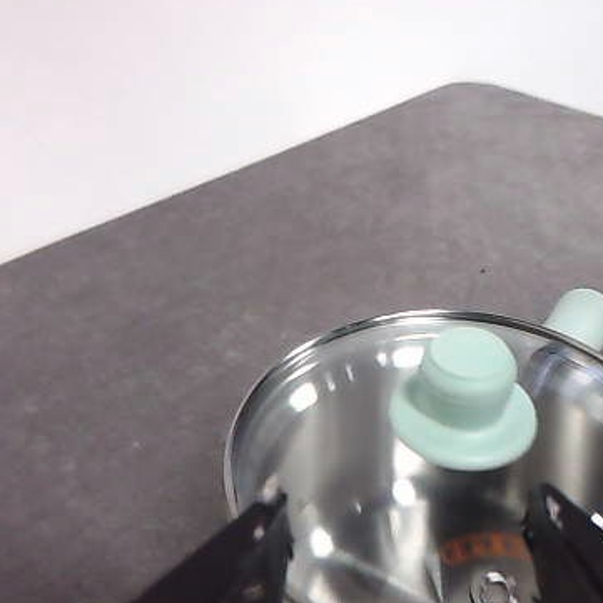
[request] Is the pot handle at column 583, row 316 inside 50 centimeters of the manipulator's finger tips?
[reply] Yes.
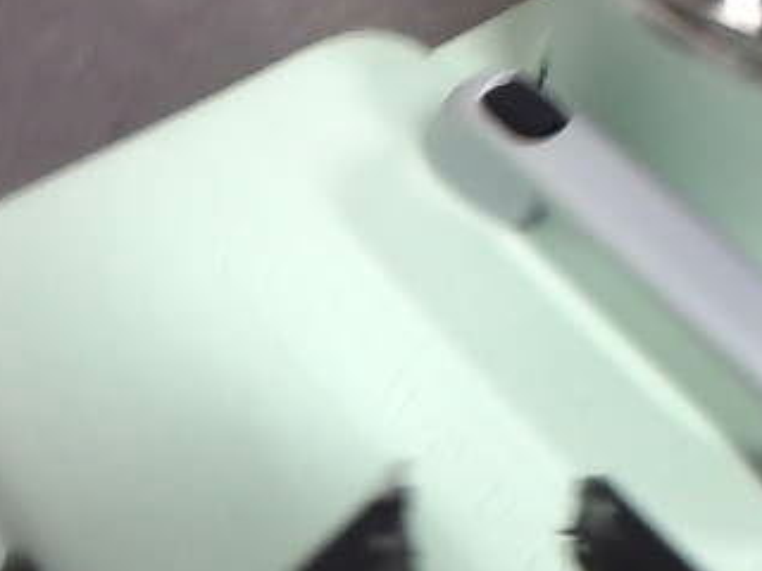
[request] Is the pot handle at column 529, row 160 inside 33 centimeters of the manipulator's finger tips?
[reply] Yes.
